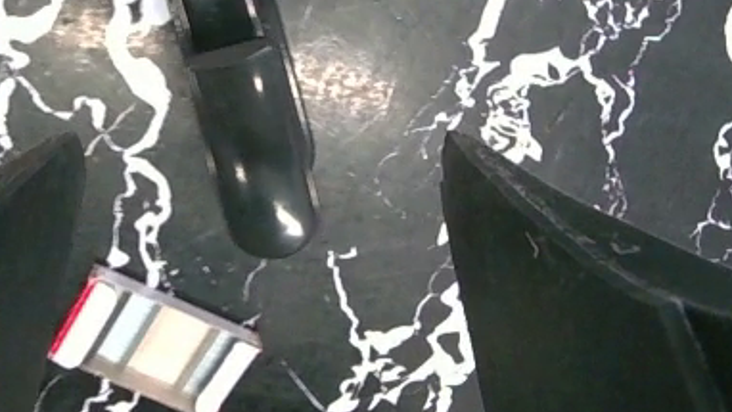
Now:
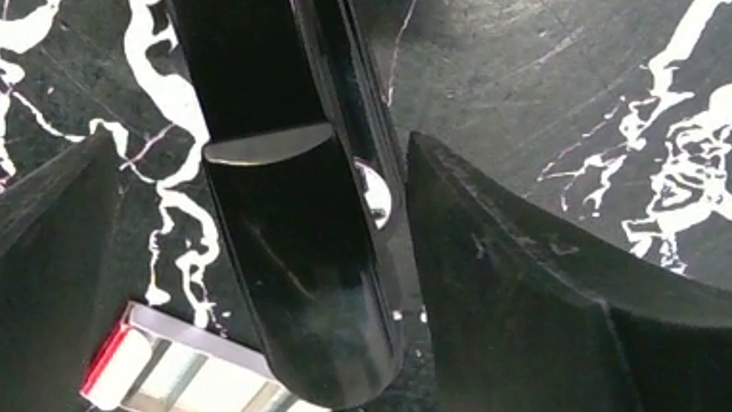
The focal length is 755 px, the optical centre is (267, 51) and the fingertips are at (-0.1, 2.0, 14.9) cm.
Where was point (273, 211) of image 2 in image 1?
[235, 97]
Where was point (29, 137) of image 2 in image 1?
[26, 114]
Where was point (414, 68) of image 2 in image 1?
[314, 45]
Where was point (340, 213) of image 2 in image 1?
[278, 98]
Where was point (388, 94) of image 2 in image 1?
[296, 63]
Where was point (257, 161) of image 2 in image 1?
[224, 62]
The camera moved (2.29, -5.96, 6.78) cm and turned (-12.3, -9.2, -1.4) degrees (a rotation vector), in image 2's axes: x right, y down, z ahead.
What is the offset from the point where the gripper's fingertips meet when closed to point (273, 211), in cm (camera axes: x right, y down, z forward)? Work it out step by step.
In image 1: (235, 97)
Lens distortion: small
With the camera's turn undone = (235, 97) rotated by (12.3, 9.2, 1.4) degrees = (358, -66)
Disparity in y = -66 − 211 = -277 px
Pixels from centre = -66 − 51 = -117 px
Depth = (focal length × move down − pixels from centre × move ahead) / disparity = (755 × (-5.96) − (-117) × 6.78) / (-277) = (-4499.8 − (-793.26)) / (-277) = -3706.54 / (-277) = 13.4 cm
Right of the camera = (x − centre x) × depth / focal length = (273 − 267) × 13.4 / 755 = 0.1 cm
Down from the camera = (y − centre y) × depth / focal length = (211 − 51) × 13.4 / 755 = 2.8 cm
From the fingertips = (right, down, depth) − fingertips = (0.1, 2.8, 13.4) − (-0.1, 2.0, 14.9) = (0.2, 0.8, -1.5) cm
Between the fingers? yes
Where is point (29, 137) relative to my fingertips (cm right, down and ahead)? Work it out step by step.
In image 1: (26, 114)
Lens distortion: small
With the camera's turn undone = (26, 114) rotated by (12.3, 9.2, 1.4) degrees = (154, -53)
Disparity in y = -53 − 137 = -190 px
Pixels from centre = -53 − 51 = -104 px
Depth = (focal length × move down − pixels from centre × move ahead) / disparity = (755 × (-5.96) − (-104) × 6.78) / (-190) = (-4499.8 − (-705.12)) / (-190) = -3794.68 / (-190) = 20.0 cm
Right of the camera = (x − centre x) × depth / focal length = (29 − 267) × 20.0 / 755 = -6.3 cm
Down from the camera = (y − centre y) × depth / focal length = (137 − 51) × 20.0 / 755 = 2.3 cm
From the fingertips = (right, down, depth) − fingertips = (-6.3, 2.3, 20.0) − (-0.1, 2.0, 14.9) = (-6.2, 0.3, 5.1) cm
Between the fingers? no
